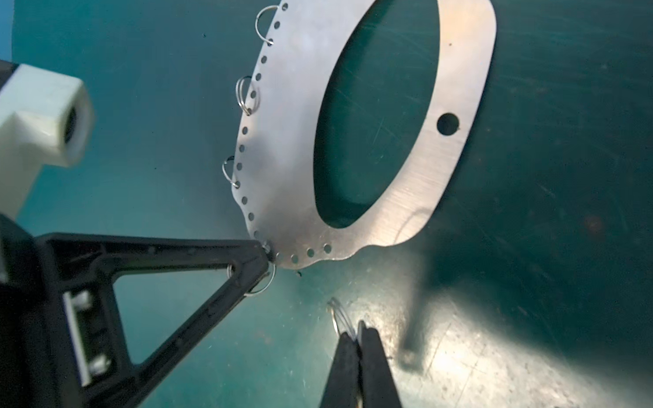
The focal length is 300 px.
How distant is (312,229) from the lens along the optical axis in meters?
0.163

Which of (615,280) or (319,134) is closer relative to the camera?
(615,280)

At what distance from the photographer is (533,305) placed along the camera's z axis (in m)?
0.110

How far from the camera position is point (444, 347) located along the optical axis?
13.0cm

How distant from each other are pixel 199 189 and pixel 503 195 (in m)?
0.194

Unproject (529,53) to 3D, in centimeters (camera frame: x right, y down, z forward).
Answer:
(7.9, -5.5, 10.3)

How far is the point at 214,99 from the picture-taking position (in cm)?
20.8

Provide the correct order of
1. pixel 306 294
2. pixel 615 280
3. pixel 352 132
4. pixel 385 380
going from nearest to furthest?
pixel 385 380 < pixel 615 280 < pixel 352 132 < pixel 306 294

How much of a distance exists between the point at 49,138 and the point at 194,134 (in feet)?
0.337

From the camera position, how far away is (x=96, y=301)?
0.105 meters

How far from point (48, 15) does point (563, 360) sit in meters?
0.564

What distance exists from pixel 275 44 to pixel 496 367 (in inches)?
7.34

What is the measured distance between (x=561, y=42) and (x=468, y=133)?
1.74 inches

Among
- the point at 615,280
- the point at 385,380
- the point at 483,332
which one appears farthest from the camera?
the point at 483,332

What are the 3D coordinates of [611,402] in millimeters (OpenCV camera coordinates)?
(98, 64, 99)

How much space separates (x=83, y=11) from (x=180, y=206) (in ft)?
0.834

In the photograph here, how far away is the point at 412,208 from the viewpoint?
5.26 inches

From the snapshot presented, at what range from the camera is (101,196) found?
0.306 m

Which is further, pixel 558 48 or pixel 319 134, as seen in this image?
pixel 319 134

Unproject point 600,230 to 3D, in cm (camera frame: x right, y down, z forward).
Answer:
(9.7, 0.9, 9.6)

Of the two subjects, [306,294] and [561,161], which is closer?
[561,161]

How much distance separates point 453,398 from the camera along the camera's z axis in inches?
5.11

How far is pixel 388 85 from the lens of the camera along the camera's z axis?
136mm
